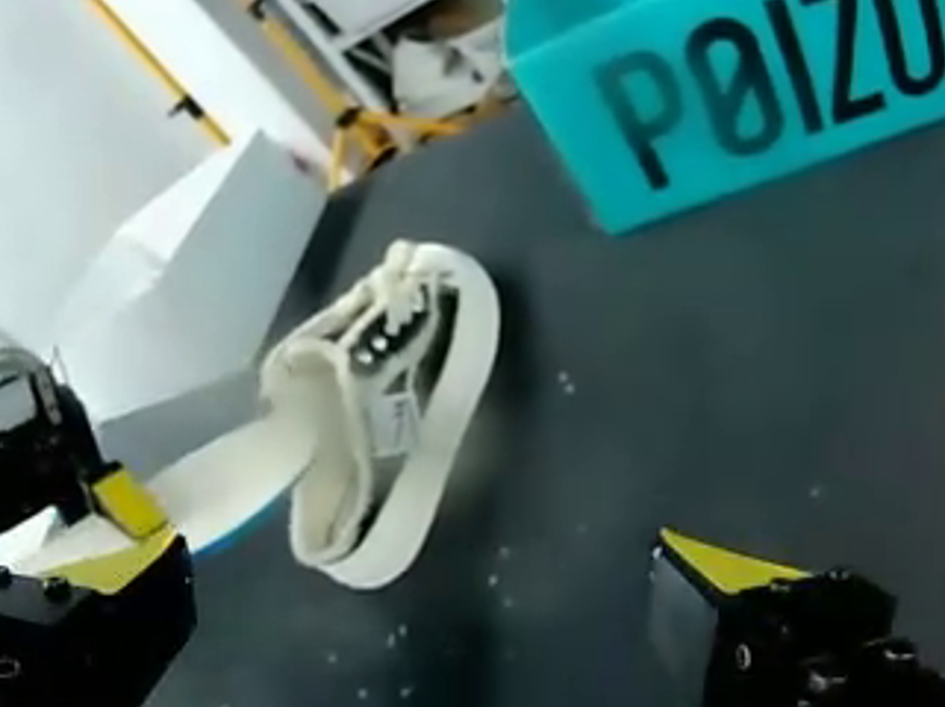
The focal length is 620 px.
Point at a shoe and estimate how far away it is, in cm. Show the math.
Pixel: (384, 372)
Edges: (266, 365), (461, 441)
Apparent size = √((461 - 266)² + (441 - 365)²) = 209 px
Actual size ≈ 13.7 cm
Depth = focal length × actual size / apparent size = 620 × 13.7 / 209 = 40.6 cm
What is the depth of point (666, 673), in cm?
23.2
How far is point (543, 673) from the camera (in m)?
0.267
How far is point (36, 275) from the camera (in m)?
1.579
